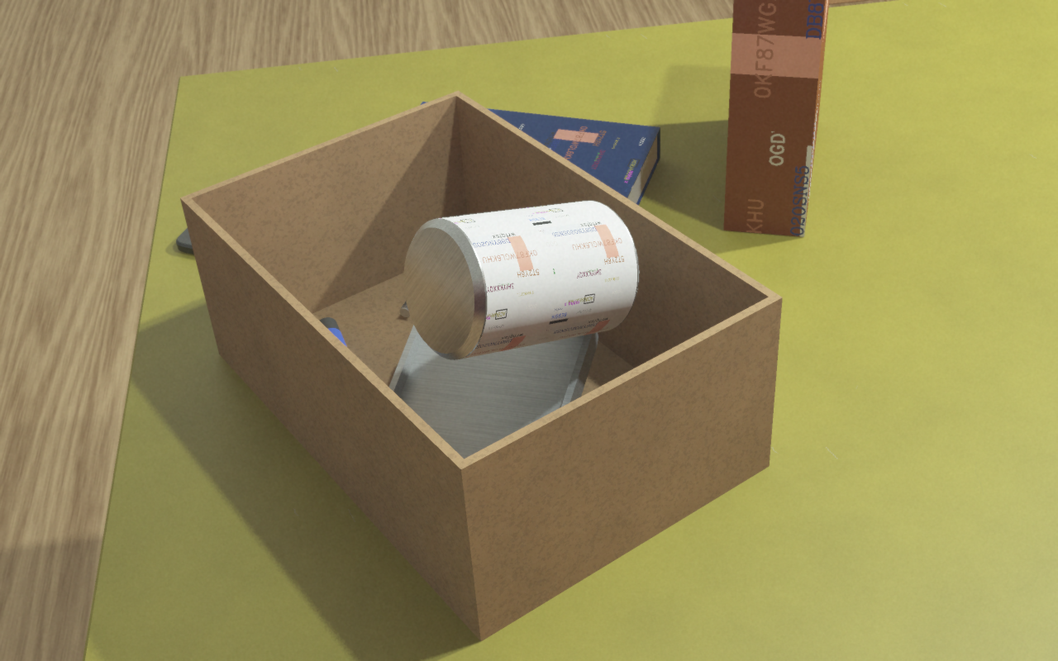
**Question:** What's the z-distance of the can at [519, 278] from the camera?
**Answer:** about 682 millimeters

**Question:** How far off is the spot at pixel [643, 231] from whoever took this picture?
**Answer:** about 766 millimeters

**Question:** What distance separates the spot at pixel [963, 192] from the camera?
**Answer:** about 979 millimeters

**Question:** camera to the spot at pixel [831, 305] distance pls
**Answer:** about 882 millimeters

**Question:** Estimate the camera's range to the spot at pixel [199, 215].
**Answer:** about 785 millimeters

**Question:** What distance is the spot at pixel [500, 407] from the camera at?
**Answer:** about 772 millimeters

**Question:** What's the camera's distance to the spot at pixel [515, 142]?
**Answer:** about 845 millimeters

